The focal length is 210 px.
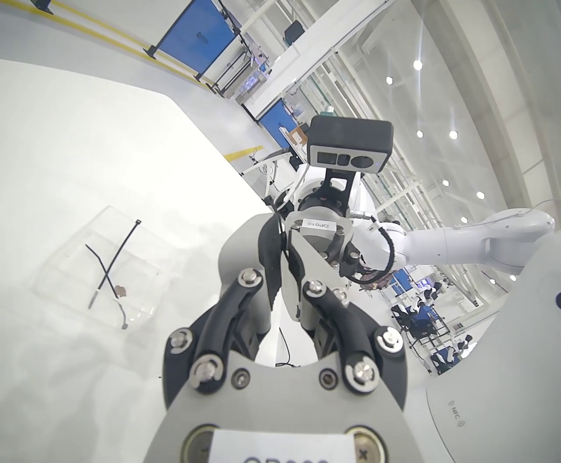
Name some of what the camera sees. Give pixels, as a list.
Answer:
- clear shallow tray (66, 258)

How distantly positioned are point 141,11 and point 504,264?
3.48 metres

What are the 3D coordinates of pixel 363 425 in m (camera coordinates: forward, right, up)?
(0.049, 0.020, -0.049)

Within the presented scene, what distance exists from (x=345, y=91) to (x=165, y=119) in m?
5.36

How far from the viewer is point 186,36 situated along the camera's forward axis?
269.2cm

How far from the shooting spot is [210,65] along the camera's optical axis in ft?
11.68

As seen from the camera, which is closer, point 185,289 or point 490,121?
point 185,289

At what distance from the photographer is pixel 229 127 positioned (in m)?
3.48

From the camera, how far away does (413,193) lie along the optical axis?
17.331 ft

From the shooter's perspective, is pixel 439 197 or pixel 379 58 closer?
pixel 379 58

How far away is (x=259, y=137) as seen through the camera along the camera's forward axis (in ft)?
13.87

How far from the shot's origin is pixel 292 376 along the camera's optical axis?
0.06m

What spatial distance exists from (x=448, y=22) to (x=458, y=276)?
526.3 centimetres

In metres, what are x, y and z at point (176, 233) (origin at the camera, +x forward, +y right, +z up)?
(0.335, -0.175, -0.003)

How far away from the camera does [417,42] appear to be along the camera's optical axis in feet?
12.02

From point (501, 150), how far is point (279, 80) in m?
4.51

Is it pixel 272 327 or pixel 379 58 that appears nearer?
pixel 272 327

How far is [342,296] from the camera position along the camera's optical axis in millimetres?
85
